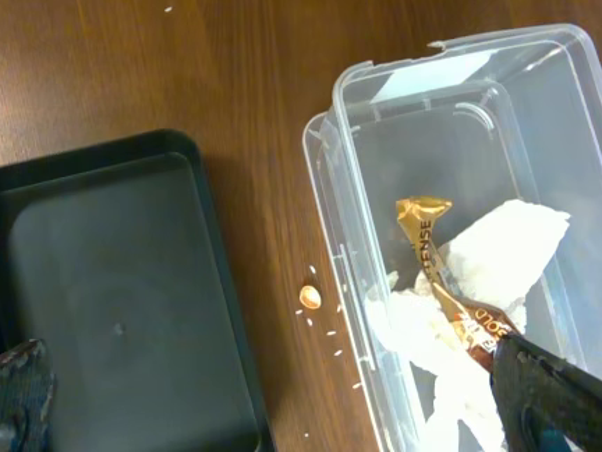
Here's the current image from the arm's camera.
Query: Toward which side of the frame must the gold wrapper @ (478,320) be moved to get to the black tray @ (78,233)? Pick left or right.
A. right
B. left
Result: B. left
Query: Direction in the image for moving the gold wrapper to the black tray @ (78,233)? Pick up or down.
A. up
B. down
Result: A. up
Query: Would a 600 mm forward shift leave the gripper's fingertips beyond the black tray @ (78,233)?
A. No
B. Yes
Result: B. Yes
